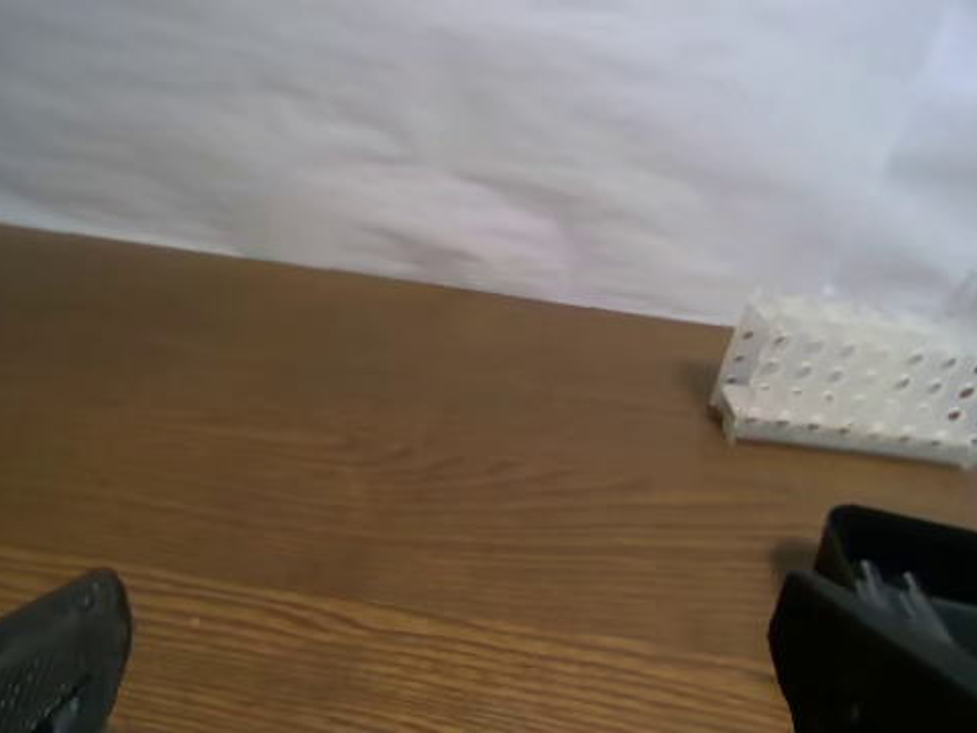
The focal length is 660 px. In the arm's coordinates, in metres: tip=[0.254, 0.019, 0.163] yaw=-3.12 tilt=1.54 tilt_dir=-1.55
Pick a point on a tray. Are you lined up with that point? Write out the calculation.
Tray: pixel (969, 591)
Where the gripper would land, going straight down: below the image
Gap right in the image: about 0.276 m
Gap up in the image: about 0.191 m
Image right, in the arm's axes = (cos(yaw), sin(yaw)) = (cos(-3.12), sin(-3.12)) = (-1.000, -0.022)
Image up, in the arm's axes = (-sin(yaw), cos(yaw)) = (0.022, -1.000)
Move = gap right * image right + gap up * image up = 0.276 * (-1.000, -0.022) + 0.191 * (0.022, -1.000) = (-0.272, -0.197) m
Target = tip + move = (0.254, 0.019) + (-0.272, -0.197) = (-0.018, -0.178) m
Length of the move = sqrt((-0.272)^2 + (-0.197)^2) = 0.336 m
Lined up (within 0.02 m)? 0.336 >= 0.02, so no
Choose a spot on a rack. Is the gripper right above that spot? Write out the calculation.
Rack: pixel (870, 375)
Where the gripper would land, going straight down: below the image
Gap right in the image: about 0.273 m
Gap up in the image: about 0.331 m
Image right, in the arm's axes = (cos(yaw), sin(yaw)) = (cos(-3.12), sin(-3.12)) = (-1.000, -0.022)
Image up, in the arm's axes = (-sin(yaw), cos(yaw)) = (0.022, -1.000)
Move = gap right * image right + gap up * image up = 0.273 * (-1.000, -0.022) + 0.331 * (0.022, -1.000) = (-0.266, -0.337) m
Target = tip + move = (0.254, 0.019) + (-0.266, -0.337) = (-0.012, -0.318) m
Length of the move = sqrt((-0.266)^2 + (-0.337)^2) = 0.429 m
Lined up (within 0.02 m)? 0.429 >= 0.02, so no
